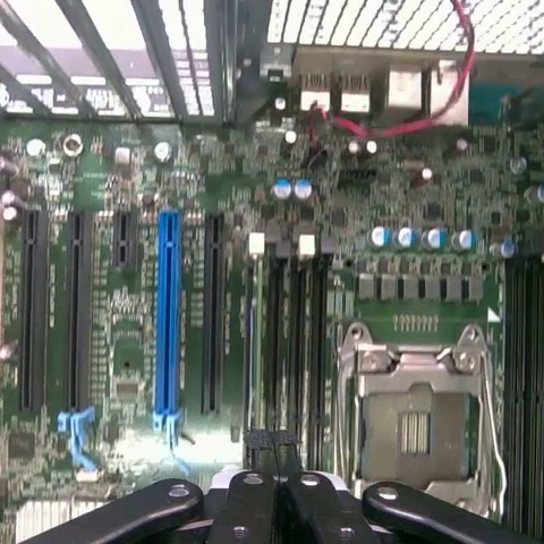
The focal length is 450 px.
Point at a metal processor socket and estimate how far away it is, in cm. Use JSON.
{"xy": [414, 418], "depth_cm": 20.9}
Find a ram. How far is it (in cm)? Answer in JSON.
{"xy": [254, 341], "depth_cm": 18.2}
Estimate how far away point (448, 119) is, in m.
0.18
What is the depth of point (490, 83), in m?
0.20
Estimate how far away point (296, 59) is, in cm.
18.4
